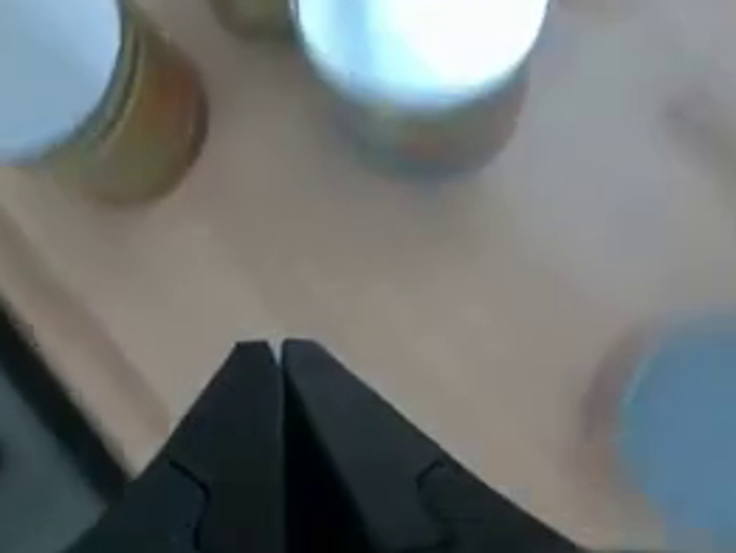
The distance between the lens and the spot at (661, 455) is 0.28m.
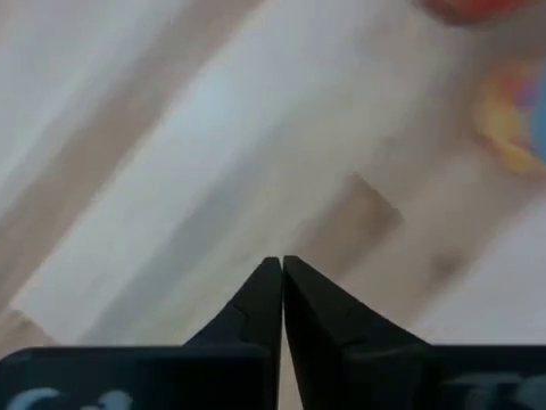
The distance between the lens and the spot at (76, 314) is 0.20m.
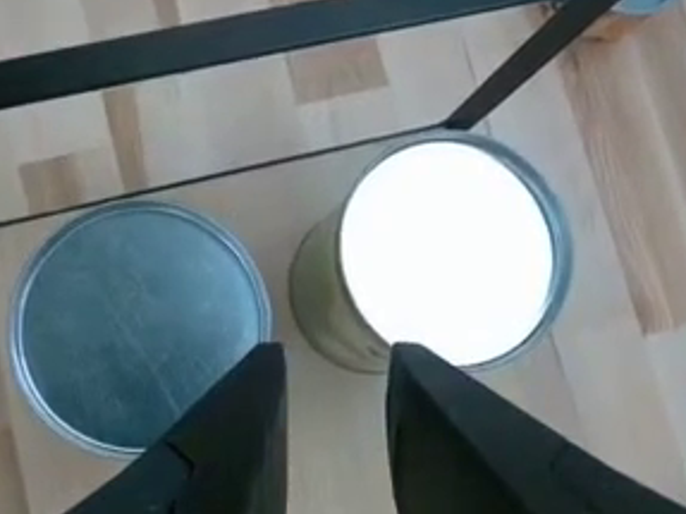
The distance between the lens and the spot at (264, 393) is 0.09m.
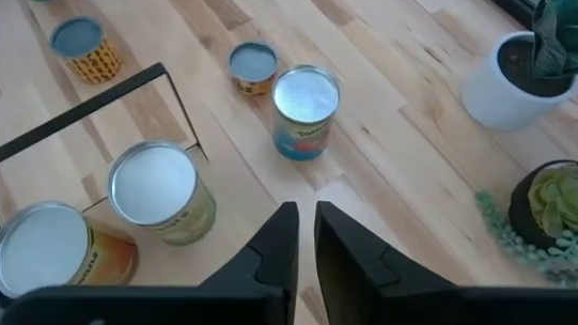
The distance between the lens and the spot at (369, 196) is 0.41m.
